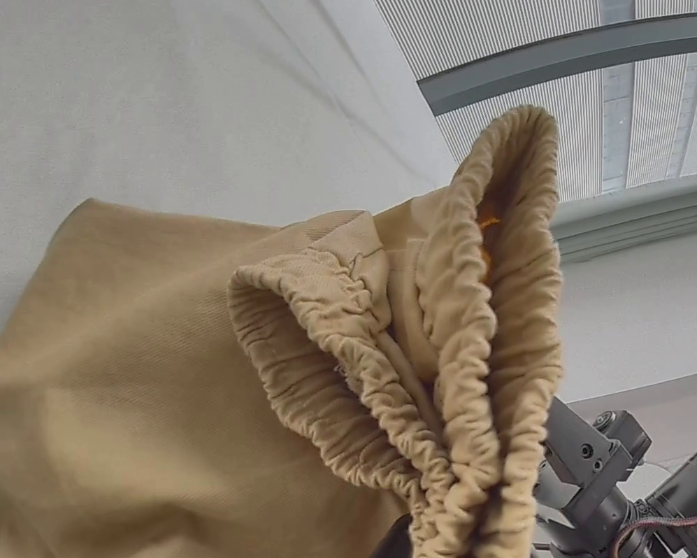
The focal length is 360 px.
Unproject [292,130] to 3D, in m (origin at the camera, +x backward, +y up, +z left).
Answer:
(-0.364, 0.149, 0.060)

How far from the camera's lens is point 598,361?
1.445 m

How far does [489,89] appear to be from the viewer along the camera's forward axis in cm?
111.4

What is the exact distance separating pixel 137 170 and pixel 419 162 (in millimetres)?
679

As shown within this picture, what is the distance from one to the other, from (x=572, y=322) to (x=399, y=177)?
145.7 centimetres

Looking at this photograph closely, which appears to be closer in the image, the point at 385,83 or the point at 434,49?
the point at 385,83

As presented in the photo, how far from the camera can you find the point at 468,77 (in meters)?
1.143

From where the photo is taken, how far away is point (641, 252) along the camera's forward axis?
1.501 meters

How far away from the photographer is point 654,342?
1318mm

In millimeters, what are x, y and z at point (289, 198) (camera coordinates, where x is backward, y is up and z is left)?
(-334, 72, 55)

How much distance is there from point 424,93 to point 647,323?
1492mm

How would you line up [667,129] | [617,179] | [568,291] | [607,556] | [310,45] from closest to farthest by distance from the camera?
[607,556] < [310,45] < [667,129] < [617,179] < [568,291]

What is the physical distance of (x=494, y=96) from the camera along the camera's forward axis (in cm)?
113.4

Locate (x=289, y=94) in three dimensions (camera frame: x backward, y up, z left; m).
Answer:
(-0.371, 0.192, 0.068)

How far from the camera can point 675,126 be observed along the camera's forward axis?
1.070 m

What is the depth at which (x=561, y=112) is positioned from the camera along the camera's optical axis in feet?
3.759

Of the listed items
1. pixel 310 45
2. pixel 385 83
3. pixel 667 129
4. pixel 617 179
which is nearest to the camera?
pixel 310 45

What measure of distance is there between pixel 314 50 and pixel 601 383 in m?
1.770

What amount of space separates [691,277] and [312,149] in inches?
78.33

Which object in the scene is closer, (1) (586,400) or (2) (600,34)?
(2) (600,34)

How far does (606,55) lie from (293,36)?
1.125 metres

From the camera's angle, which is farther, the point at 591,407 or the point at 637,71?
the point at 591,407

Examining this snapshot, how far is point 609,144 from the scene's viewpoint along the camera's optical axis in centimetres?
122.3
